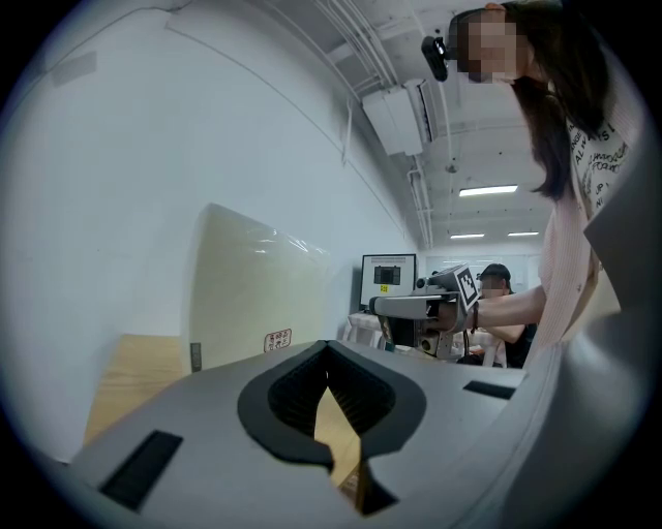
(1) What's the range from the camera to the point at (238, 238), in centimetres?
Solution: 15.1 centimetres
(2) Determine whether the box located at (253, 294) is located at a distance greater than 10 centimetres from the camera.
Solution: yes
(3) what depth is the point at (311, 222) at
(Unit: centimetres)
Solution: 90.7 centimetres
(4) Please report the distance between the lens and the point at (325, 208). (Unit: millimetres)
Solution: 1003 millimetres
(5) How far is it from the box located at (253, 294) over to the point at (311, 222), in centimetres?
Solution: 79.2 centimetres
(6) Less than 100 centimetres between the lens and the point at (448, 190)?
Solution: no
